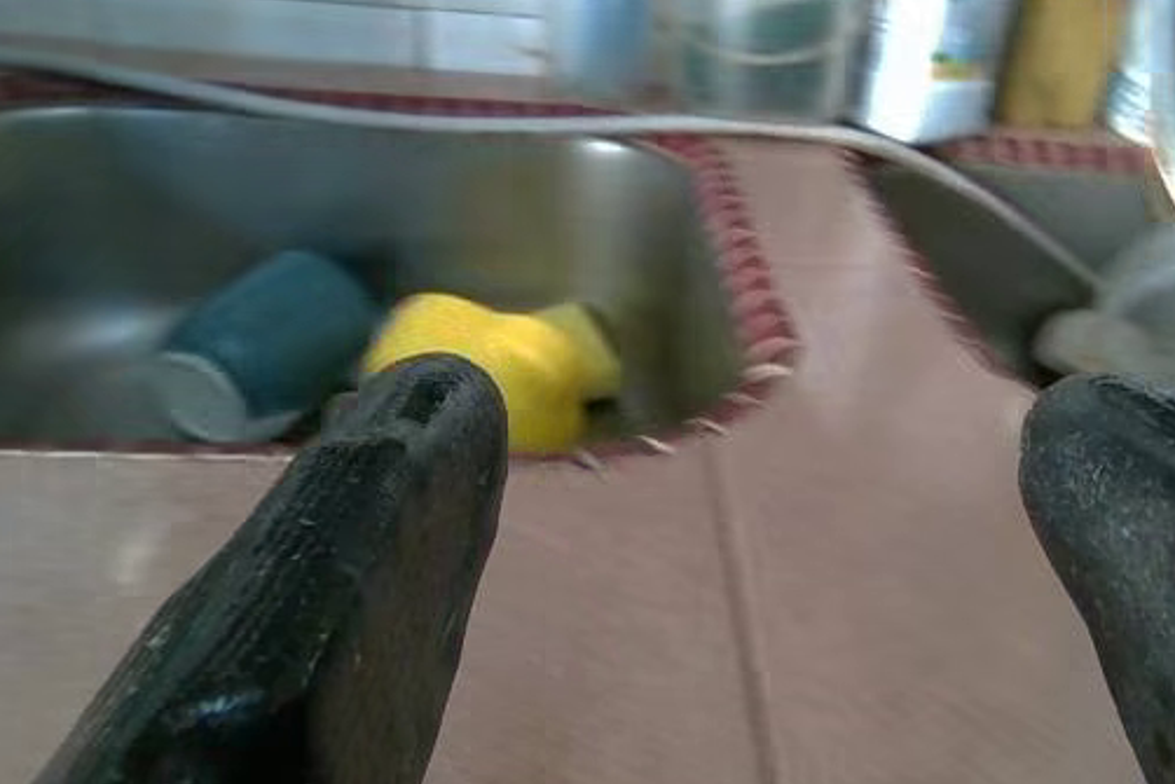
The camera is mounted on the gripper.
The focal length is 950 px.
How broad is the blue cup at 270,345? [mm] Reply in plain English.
The real width of the blue cup at 270,345 is roughly 77 millimeters.
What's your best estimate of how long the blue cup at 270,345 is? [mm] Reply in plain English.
The longest measurement of the blue cup at 270,345 is around 114 millimeters.
